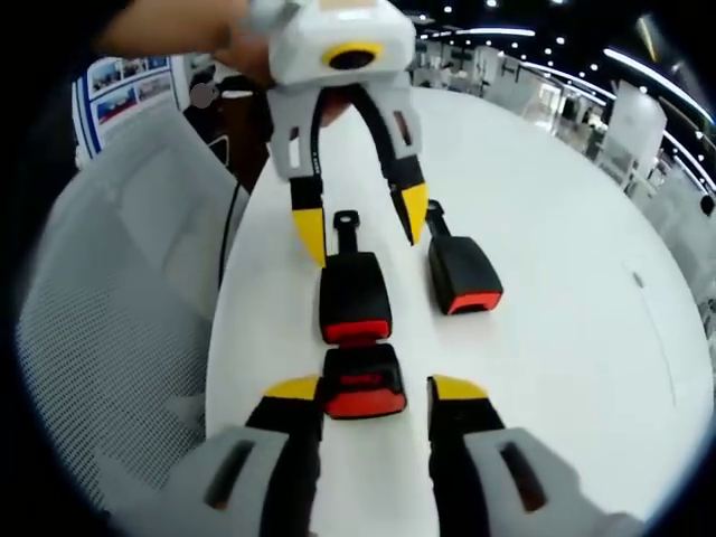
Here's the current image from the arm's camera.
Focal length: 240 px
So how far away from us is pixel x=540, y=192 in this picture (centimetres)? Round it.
33 centimetres.
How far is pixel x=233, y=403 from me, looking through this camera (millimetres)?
139 millimetres.
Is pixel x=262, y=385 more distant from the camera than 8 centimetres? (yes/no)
Yes.
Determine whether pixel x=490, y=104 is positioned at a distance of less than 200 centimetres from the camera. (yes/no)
Yes.
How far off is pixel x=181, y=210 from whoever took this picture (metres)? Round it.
0.19 metres.
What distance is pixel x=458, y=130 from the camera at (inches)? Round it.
20 inches.
